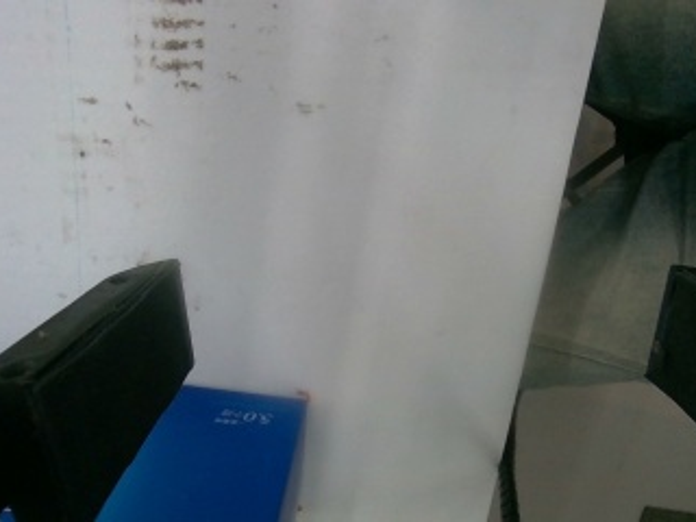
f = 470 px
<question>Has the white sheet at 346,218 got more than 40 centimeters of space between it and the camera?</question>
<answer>Nope.</answer>
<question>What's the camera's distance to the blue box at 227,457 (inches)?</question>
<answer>10.3 inches from the camera.</answer>
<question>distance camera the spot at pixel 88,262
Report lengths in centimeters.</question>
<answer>Its depth is about 30.5 centimeters.</answer>
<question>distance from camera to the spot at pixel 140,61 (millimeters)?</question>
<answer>273 millimeters from the camera.</answer>
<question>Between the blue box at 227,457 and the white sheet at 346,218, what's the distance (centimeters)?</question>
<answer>Just about 15.2 centimeters.</answer>
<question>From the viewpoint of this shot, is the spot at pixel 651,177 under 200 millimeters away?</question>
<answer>Nope.</answer>
